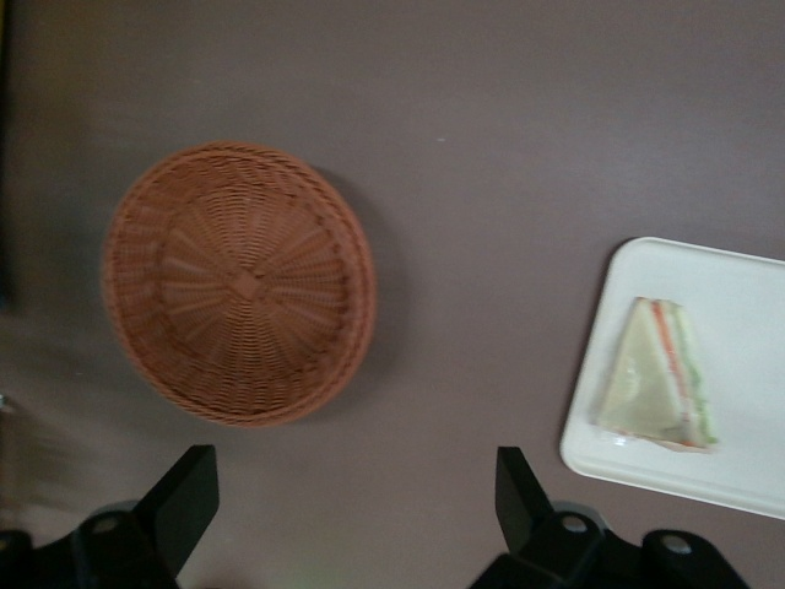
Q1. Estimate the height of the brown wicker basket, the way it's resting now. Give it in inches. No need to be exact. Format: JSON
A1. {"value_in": 2}

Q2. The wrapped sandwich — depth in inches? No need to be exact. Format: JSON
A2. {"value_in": 20}

